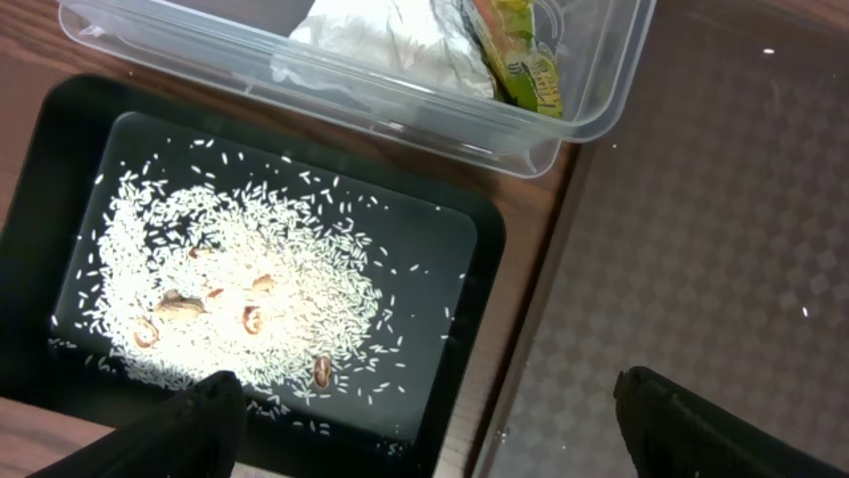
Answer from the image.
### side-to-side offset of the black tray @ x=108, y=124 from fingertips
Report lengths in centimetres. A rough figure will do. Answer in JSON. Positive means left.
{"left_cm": 21}

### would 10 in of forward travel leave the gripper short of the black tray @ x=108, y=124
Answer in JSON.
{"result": false}

